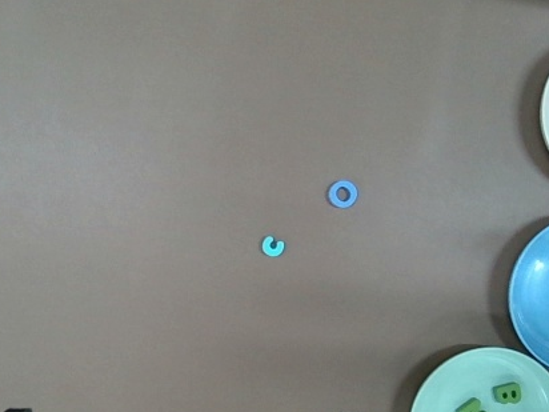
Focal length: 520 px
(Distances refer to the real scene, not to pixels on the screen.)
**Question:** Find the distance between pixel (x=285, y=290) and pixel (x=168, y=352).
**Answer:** 6.4 in.

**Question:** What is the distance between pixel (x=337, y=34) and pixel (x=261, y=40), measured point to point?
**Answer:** 3.6 in.

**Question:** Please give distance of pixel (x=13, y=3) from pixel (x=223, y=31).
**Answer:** 9.8 in.

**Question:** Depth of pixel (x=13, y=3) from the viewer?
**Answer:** 23.3 in.

